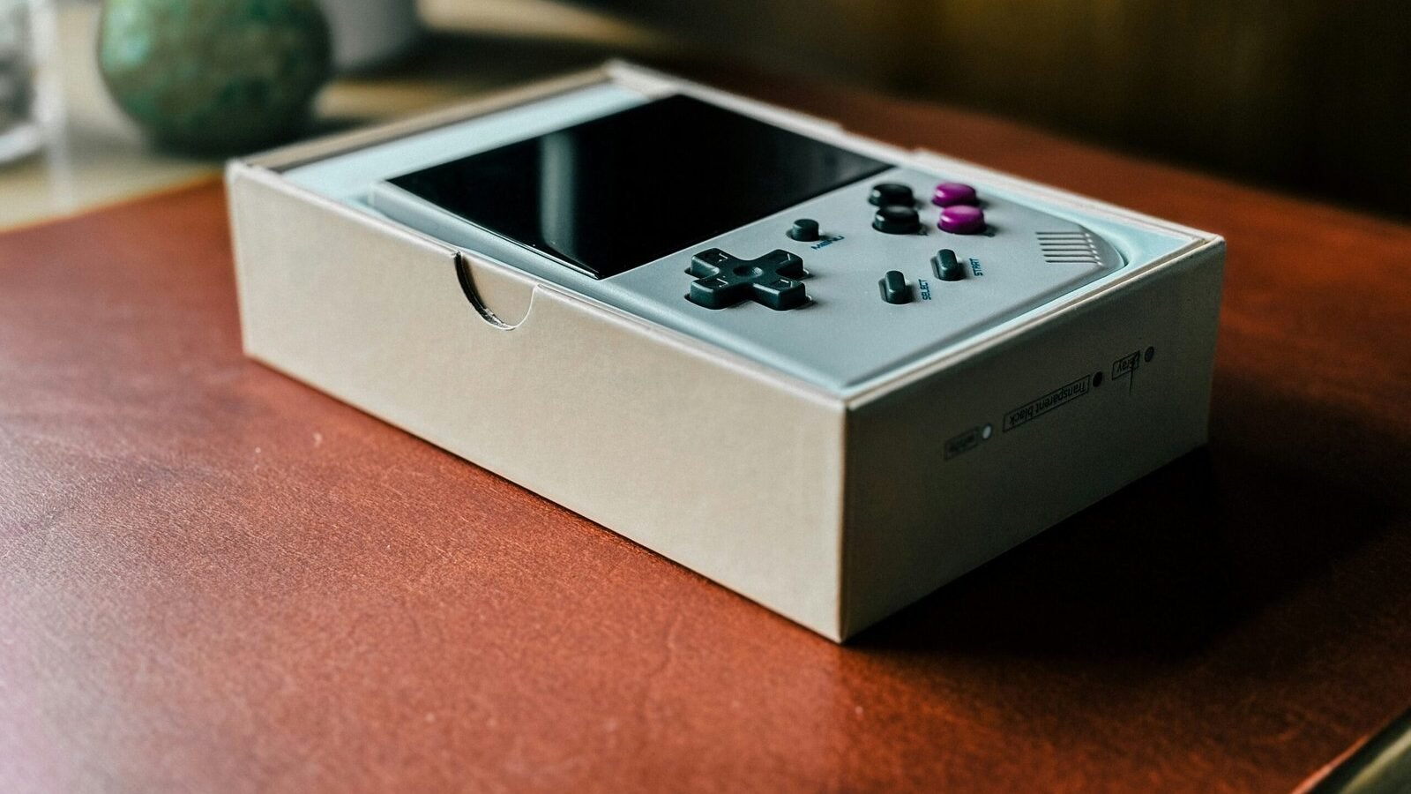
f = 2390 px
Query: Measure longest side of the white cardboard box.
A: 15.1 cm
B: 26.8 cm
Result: A
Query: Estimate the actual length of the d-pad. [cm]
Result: 1.9 cm.
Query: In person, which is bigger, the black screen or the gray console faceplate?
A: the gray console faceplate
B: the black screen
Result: A
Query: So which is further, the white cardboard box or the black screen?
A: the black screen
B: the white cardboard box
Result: A
